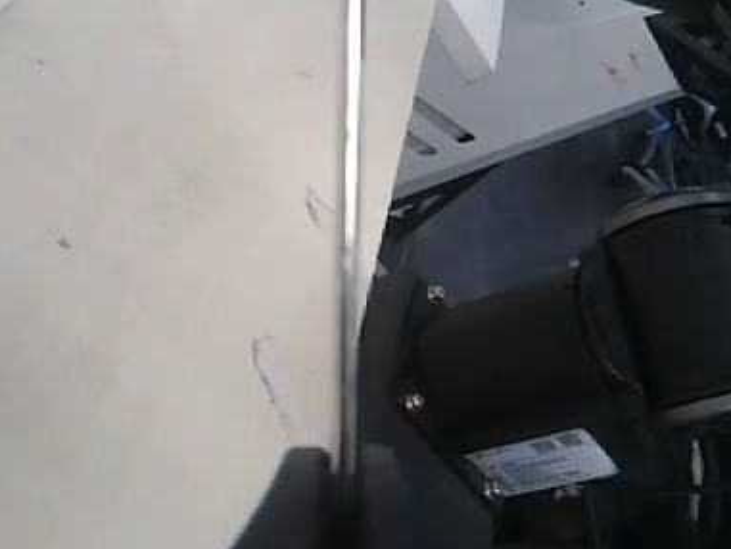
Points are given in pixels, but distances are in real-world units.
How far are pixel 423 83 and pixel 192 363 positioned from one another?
4.182 feet

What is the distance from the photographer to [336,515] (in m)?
0.099

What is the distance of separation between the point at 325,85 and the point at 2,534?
0.318m

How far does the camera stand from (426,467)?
42.4 centimetres

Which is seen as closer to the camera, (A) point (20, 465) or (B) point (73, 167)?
(A) point (20, 465)

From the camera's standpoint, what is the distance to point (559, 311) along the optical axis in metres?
0.404

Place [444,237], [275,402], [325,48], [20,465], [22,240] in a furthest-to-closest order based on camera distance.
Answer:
[444,237] > [325,48] > [275,402] > [22,240] > [20,465]

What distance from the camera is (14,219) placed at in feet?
1.005

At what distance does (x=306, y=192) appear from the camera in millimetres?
461

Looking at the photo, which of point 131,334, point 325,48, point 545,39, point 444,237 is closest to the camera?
point 131,334

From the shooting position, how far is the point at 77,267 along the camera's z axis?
0.321 m

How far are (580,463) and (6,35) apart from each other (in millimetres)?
299

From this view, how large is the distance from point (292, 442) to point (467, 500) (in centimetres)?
10.3

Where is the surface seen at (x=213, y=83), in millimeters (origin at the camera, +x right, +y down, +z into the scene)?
(-69, -87, 429)

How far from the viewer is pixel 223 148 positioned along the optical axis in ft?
1.366

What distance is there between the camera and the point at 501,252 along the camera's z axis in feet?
8.960

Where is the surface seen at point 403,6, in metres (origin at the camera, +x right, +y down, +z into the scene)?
(0.026, -0.185, 0.652)

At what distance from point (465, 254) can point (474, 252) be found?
72 mm

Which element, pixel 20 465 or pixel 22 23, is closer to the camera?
pixel 20 465

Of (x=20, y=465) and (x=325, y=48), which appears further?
(x=325, y=48)

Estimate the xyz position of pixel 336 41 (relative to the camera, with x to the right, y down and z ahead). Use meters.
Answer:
(-0.017, -0.136, 0.548)

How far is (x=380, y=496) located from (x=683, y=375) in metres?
0.285

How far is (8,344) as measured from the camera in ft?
0.943
